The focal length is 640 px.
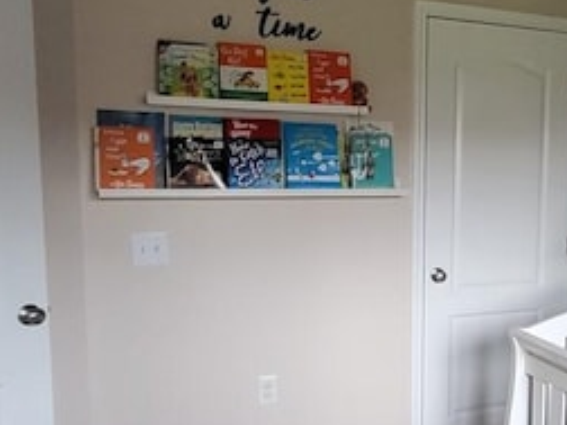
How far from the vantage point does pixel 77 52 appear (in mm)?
2333

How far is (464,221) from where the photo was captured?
2.64 metres

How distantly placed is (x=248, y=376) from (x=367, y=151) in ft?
3.21

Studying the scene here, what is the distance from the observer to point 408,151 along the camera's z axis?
256 cm

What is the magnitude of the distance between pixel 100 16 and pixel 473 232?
5.22ft

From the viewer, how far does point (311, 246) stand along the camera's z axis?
2.52 m

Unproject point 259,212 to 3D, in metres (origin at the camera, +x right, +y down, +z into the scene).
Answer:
(-0.07, 0.00, 2.47)

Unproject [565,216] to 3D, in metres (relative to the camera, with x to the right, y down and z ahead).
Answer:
(1.29, 0.02, 2.73)

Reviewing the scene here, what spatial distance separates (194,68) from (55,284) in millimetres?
843

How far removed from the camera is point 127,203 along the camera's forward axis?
7.83ft

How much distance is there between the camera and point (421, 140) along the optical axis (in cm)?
257

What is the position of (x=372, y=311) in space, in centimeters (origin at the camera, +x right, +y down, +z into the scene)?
(37, 41, 259)

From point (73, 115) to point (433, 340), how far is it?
1.58 meters

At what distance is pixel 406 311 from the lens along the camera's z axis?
2.62 m

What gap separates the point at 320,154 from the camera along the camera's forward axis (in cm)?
248

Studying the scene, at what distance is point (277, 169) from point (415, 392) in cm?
110

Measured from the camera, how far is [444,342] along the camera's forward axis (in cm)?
267

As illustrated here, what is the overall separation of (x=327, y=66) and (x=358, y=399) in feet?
4.38
